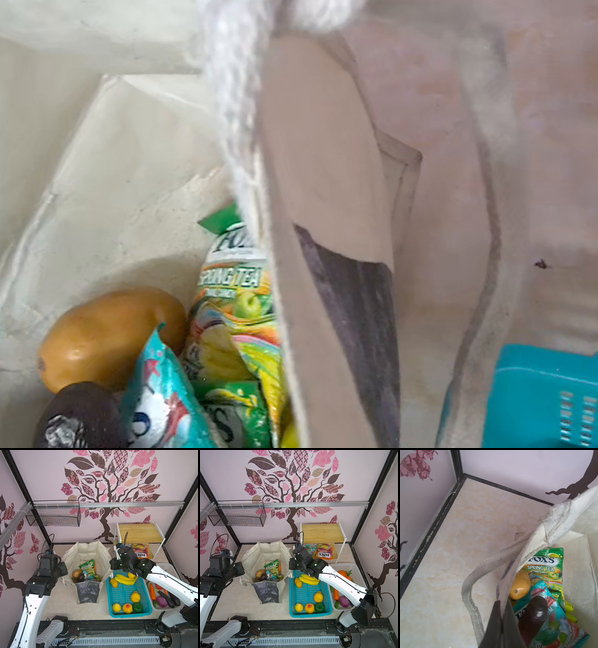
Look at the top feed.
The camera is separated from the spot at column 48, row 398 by 0.320 meters.
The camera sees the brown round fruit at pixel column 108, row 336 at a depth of 0.305 meters.
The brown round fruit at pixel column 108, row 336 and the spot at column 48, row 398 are 0.057 meters apart.
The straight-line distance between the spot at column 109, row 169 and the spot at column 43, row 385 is 0.126 meters.
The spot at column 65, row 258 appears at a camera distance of 0.307 meters.
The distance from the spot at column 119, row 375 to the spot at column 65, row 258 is 0.069 meters.
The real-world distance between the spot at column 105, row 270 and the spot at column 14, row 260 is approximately 0.047 meters.
